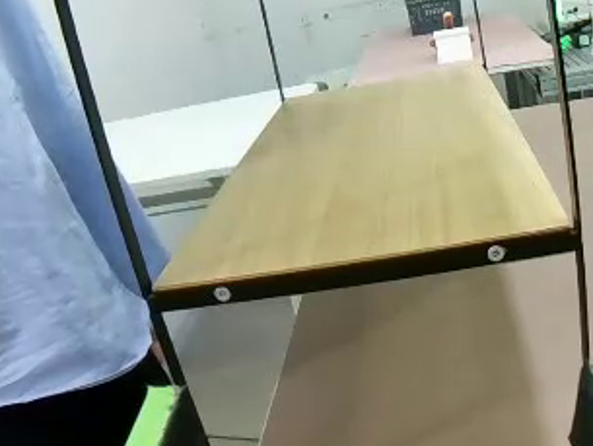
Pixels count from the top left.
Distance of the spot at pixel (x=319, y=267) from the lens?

12.4 in.

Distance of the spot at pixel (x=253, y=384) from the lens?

78.1 in.

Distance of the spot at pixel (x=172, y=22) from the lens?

118.3 in.

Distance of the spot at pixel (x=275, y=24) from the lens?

136.0 in.

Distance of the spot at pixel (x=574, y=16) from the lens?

83.3 in.

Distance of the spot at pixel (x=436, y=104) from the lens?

21.0 in.

